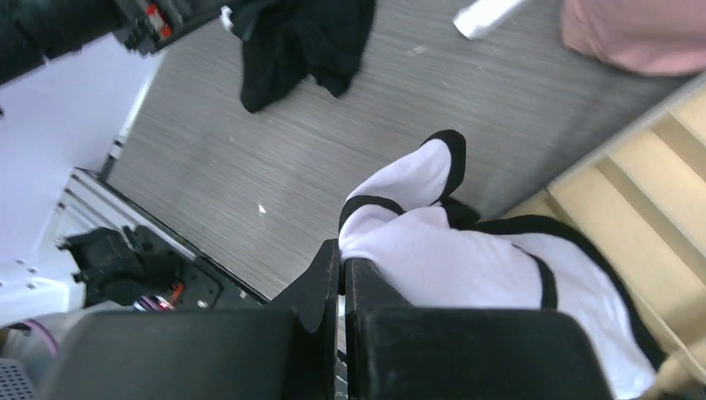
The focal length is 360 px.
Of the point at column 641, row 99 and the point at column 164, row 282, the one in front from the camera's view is the point at column 641, row 99.
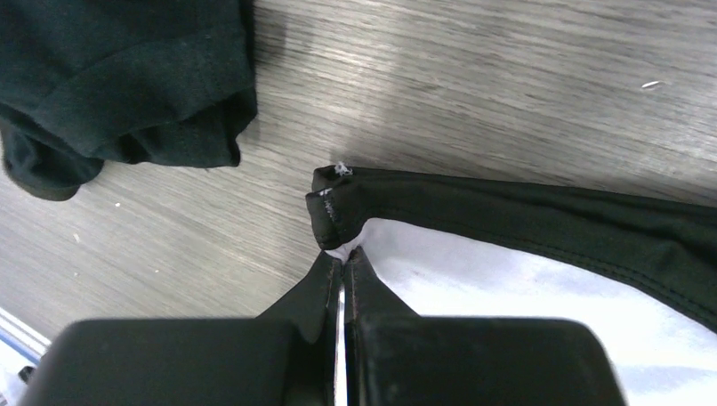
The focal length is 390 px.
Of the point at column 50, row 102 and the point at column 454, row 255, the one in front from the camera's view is the point at column 50, row 102.
